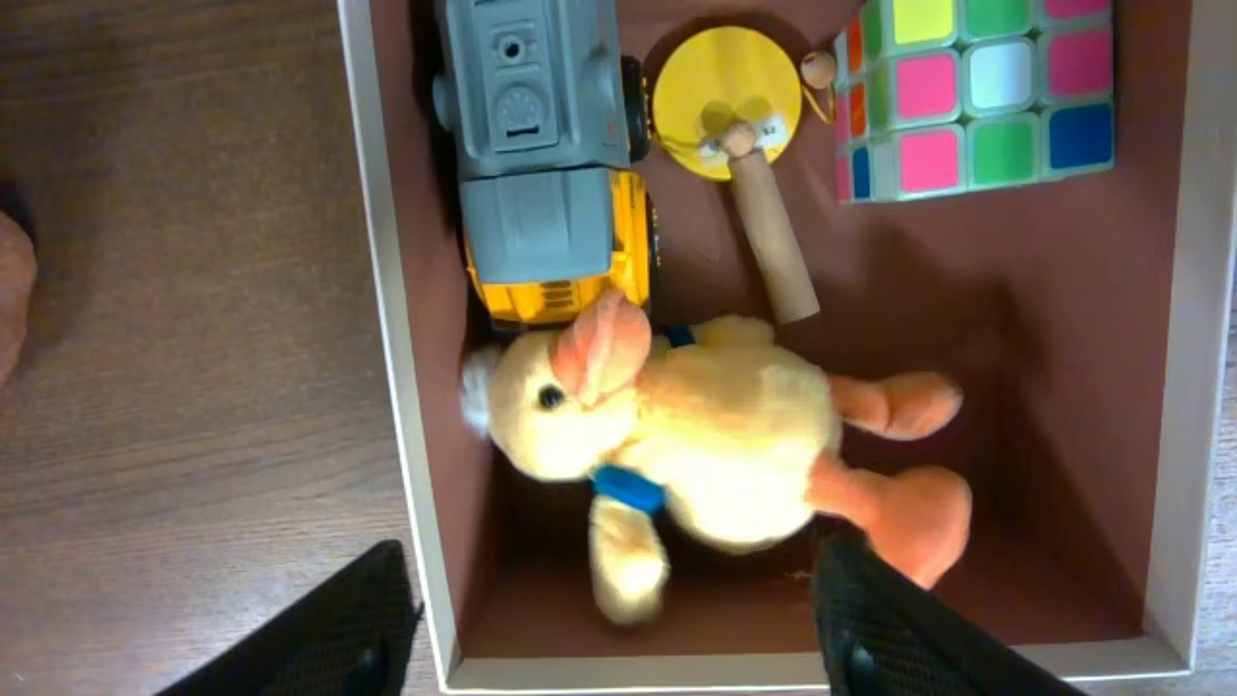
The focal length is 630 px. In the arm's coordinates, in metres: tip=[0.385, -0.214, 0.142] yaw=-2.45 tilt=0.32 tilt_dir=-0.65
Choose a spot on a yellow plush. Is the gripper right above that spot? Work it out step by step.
Yellow plush: at (716, 414)
Spot straight below the gripper: (640, 413)
Error right in the picture ≈ 0.023 m
Error up in the picture ≈ 0.001 m
Picture right, in the arm's axes = (cos(yaw), sin(yaw)) = (cos(-2.45), sin(-2.45)) = (-0.770, -0.638)
Picture up, in the arm's axes = (-sin(yaw), cos(yaw)) = (0.638, -0.770)
Move = error right · picture right + error up · picture up = 0.023 · (-0.770, -0.638) + 0.001 · (0.638, -0.770) = (-0.017, -0.015) m
Target = tip + move = (0.385, -0.214) + (-0.017, -0.015) = (0.368, -0.229) m
Length of the move = √((-0.017)² + (-0.015)²) = 0.023 m
Lined up (within 0.02 m)? 0.023 ≥ 0.02, so no
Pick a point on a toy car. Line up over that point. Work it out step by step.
Toy car: at (538, 87)
Spot straight below the gripper: (640, 413)
Error right in the picture ≈ -0.027 m
Error up in the picture ≈ 0.090 m
Picture right, in the arm's axes = (cos(yaw), sin(yaw)) = (cos(-2.45), sin(-2.45)) = (-0.770, -0.638)
Picture up, in the arm's axes = (-sin(yaw), cos(yaw)) = (0.638, -0.770)
Move = error right · picture right + error up · picture up = -0.027 · (-0.770, -0.638) + 0.090 · (0.638, -0.770) = (0.078, -0.052) m
Target = tip + move = (0.385, -0.214) + (0.078, -0.052) = (0.463, -0.266) m
Length of the move = √(0.078² + (-0.052)²) = 0.094 m
Lined up already (within 0.02 m)? 0.094 ≥ 0.02, so no
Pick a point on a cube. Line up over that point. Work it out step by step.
Cube: at (998, 60)
Spot straight below the gripper: (640, 413)
Error right in the picture ≈ 0.093 m
Error up in the picture ≈ 0.100 m
Picture right, in the arm's axes = (cos(yaw), sin(yaw)) = (cos(-2.45), sin(-2.45)) = (-0.770, -0.638)
Picture up, in the arm's axes = (-sin(yaw), cos(yaw)) = (0.638, -0.770)
Move = error right · picture right + error up · picture up = 0.093 · (-0.770, -0.638) + 0.100 · (0.638, -0.770) = (-0.008, -0.136) m
Target = tip + move = (0.385, -0.214) + (-0.008, -0.136) = (0.377, -0.350) m
Length of the move = √((-0.008)² + (-0.136)²) = 0.136 m
Lined up already (within 0.02 m)? 0.136 ≥ 0.02, so no
